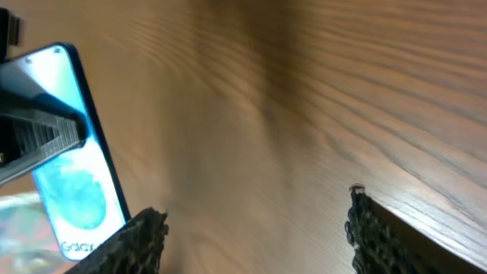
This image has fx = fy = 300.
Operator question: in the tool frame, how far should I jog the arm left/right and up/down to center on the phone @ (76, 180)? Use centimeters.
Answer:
left: 11.4 cm; down: 5.2 cm
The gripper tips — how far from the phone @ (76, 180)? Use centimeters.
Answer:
~15.7 cm
